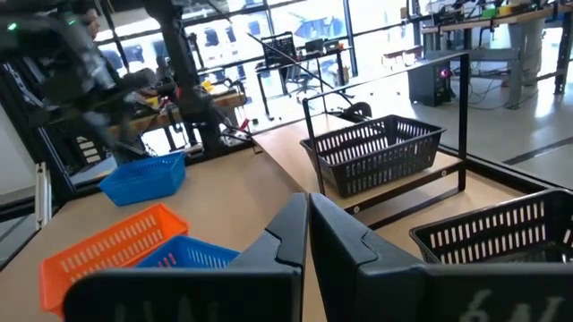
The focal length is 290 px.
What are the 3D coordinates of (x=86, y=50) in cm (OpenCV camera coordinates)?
(-28.9, -16.1, 41.5)

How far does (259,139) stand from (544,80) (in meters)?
3.10

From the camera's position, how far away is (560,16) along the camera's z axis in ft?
7.46

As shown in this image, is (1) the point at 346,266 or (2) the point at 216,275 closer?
(2) the point at 216,275

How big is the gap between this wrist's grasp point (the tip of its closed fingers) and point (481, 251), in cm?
25.4

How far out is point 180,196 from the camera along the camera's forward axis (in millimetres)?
573

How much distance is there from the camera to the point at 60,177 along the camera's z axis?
67.3cm

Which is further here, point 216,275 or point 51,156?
point 51,156

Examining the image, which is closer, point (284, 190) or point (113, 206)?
point (284, 190)

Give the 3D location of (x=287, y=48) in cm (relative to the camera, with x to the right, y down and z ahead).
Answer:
(0.9, -127.4, 327.1)

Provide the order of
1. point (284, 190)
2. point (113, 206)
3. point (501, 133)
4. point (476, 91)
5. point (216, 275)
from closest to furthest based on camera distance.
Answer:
point (216, 275)
point (284, 190)
point (113, 206)
point (501, 133)
point (476, 91)

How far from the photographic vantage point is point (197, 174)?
0.66m

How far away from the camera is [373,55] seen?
11.217ft

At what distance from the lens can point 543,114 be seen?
2306 millimetres

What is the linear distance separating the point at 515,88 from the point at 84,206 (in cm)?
311.9

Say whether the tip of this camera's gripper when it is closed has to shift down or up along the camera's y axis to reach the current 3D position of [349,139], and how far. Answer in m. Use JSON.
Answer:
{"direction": "up", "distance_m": 0.053}

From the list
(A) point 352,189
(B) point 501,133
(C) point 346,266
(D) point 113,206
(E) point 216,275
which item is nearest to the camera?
(E) point 216,275

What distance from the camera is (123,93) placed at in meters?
0.44

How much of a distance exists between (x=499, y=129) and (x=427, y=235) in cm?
254.0

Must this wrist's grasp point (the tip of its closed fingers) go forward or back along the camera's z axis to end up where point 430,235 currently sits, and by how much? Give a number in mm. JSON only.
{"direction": "forward", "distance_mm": 158}

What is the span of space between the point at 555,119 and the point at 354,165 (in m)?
2.71

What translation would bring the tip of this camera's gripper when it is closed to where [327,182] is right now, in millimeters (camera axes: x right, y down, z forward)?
(42, 8, 275)

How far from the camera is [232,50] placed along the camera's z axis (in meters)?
3.14

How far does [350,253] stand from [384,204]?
13.53 inches

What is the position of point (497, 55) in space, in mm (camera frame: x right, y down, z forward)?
(1853, -945, 2542)

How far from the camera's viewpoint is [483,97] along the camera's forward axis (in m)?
2.93

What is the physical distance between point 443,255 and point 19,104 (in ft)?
2.69
